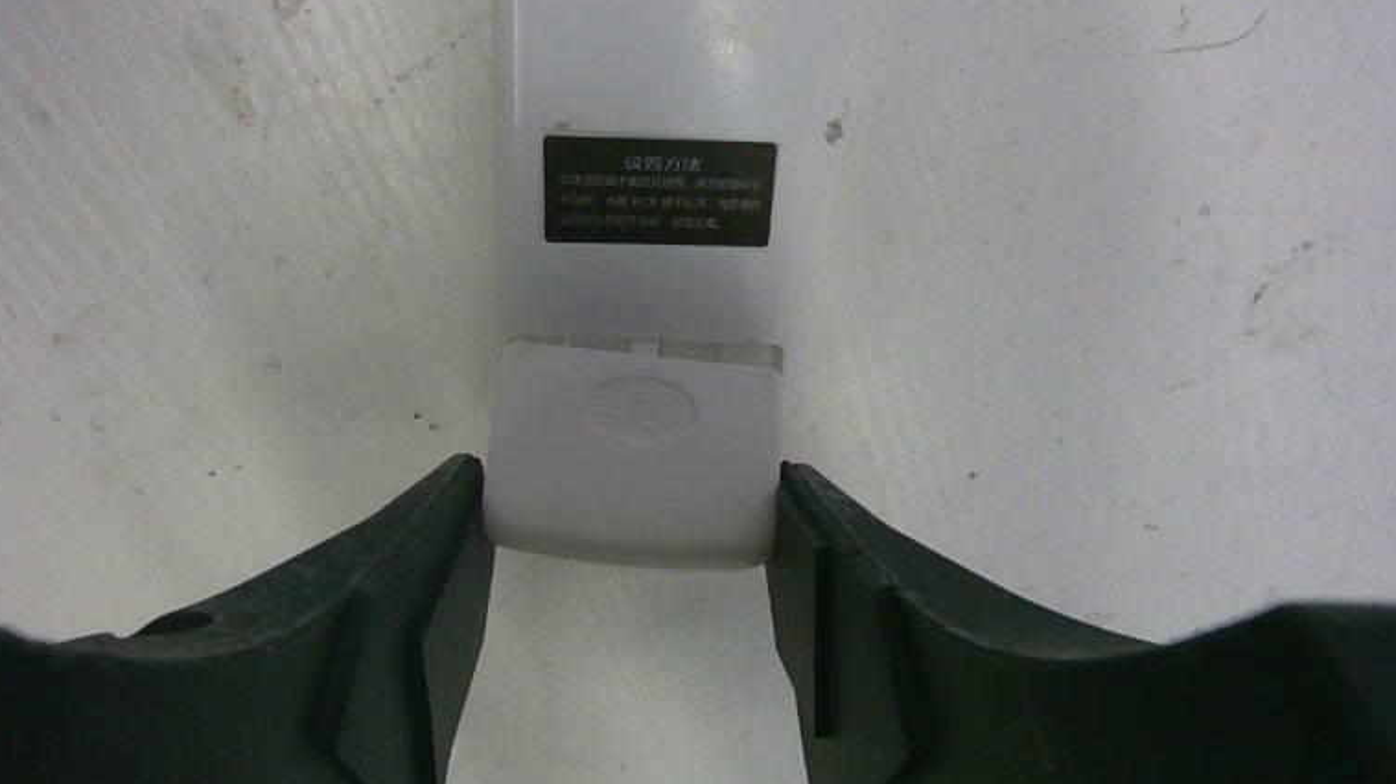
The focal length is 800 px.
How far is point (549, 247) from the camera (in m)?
0.130
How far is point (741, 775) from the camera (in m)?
0.207
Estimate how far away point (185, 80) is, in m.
0.135
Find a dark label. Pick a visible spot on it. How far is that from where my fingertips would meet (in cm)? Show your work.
Where the fingertips would meet: at (628, 474), depth ~ 14.9 cm
Dark label: at (652, 192), depth ~ 12.7 cm
Ahead = object depth - fingertip depth = 12.7 - 14.9 = -2.2 cm
Right of the fingertips ~ 0.4 cm
Down from the fingertips ~ -4.7 cm
Straight-line distance = sqrt(ahead**2 + right**2 + down**2) = sqrt((-2.2)**2 + 0.4**2 + (-4.7)**2) = 5.2 cm
